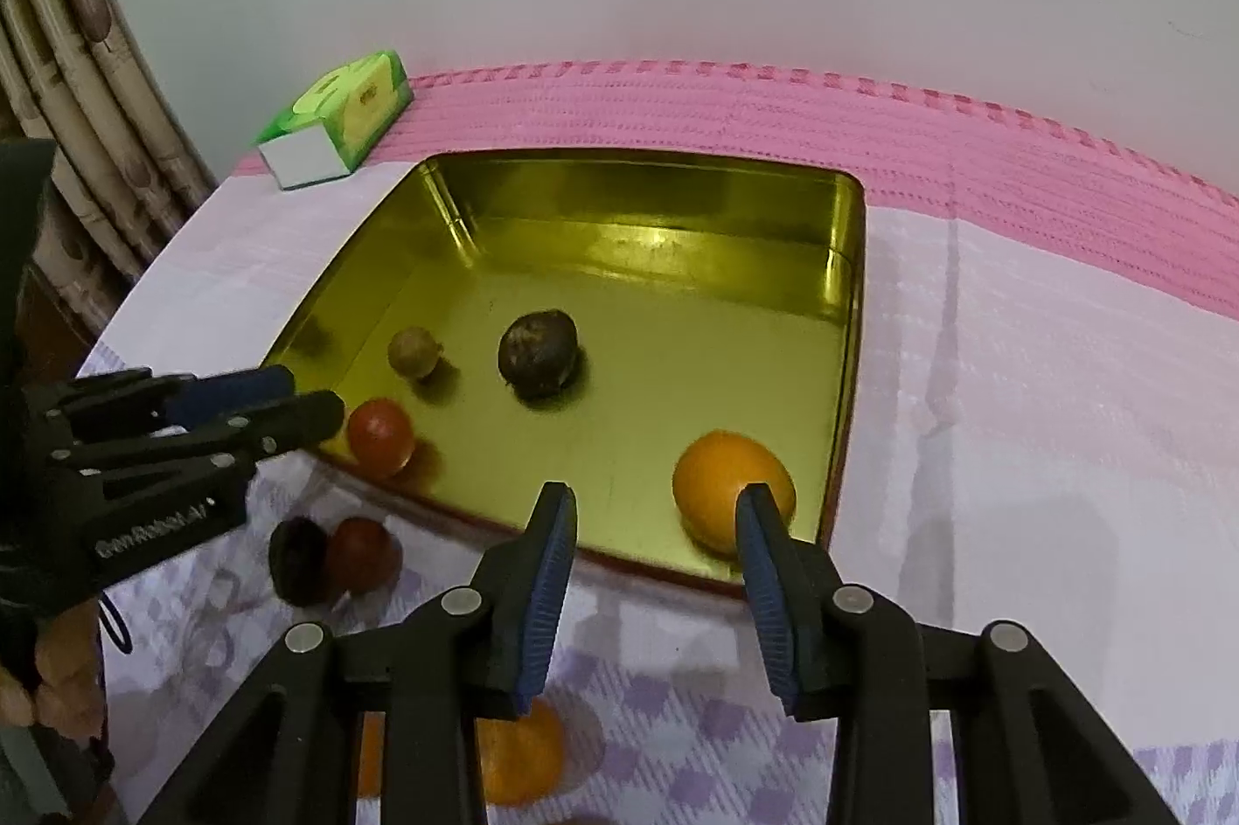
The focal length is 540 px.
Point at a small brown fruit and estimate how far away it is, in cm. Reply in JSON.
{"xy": [414, 351], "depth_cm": 22.3}
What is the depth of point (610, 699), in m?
0.15
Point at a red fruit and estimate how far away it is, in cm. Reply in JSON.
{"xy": [379, 435], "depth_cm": 19.7}
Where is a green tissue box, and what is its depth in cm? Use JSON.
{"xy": [337, 121], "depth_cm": 35.4}
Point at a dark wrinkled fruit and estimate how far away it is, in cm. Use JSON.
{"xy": [539, 351], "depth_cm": 21.4}
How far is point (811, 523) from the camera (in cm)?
17.8
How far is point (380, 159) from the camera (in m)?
0.39
